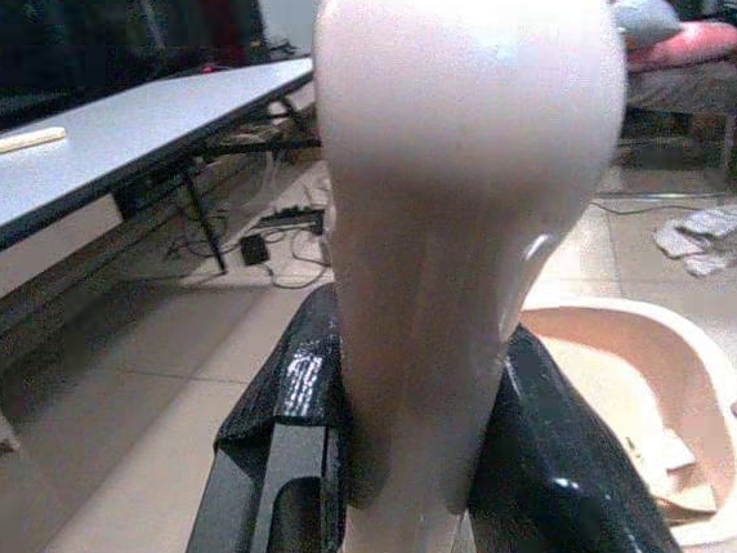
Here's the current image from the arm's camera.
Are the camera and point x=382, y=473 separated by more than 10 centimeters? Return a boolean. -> False
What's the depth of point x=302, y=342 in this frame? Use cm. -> 6.8 centimeters.
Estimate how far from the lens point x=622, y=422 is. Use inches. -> 18.8 inches.
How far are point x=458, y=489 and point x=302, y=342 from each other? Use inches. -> 1.2 inches.
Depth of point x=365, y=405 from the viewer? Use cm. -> 6.3 centimeters.
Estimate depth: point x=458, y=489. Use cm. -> 7.3 centimeters.
